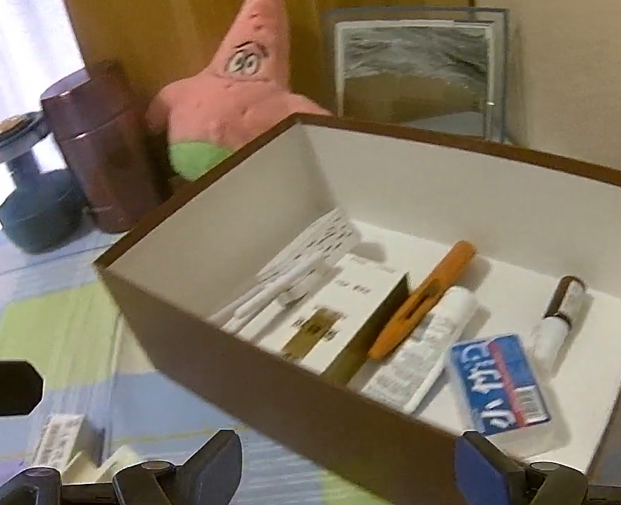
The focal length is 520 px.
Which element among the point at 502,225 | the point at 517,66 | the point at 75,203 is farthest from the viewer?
the point at 75,203

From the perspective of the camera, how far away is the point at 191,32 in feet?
1.958

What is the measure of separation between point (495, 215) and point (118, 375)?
0.346 meters

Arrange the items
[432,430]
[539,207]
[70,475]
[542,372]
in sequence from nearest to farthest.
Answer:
[432,430] < [70,475] < [542,372] < [539,207]

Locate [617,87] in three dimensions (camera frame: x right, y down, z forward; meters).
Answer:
(0.247, -0.144, 0.368)

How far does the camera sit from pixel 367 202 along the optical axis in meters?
0.502

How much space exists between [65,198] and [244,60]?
0.276 meters

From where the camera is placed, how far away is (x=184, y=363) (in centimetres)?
35.7

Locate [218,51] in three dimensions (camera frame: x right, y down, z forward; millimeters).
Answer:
(-110, -238, 588)

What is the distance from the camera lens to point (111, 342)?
465 millimetres

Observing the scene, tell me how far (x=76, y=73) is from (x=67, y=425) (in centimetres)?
42.5

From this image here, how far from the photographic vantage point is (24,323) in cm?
51.8

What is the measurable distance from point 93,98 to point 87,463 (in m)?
0.390

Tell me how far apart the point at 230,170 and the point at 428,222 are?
0.592 ft

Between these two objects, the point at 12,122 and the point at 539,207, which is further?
the point at 12,122

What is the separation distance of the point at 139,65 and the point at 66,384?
1.289 feet

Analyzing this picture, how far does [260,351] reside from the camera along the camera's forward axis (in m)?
0.257

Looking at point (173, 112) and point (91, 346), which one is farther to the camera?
point (173, 112)

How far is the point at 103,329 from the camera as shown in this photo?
0.482 meters

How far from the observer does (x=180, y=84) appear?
0.593 metres

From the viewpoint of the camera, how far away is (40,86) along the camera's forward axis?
138.2 centimetres

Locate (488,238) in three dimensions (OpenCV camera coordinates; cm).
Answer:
(15.1, -1.4, 43.4)

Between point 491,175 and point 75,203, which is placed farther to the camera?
point 75,203
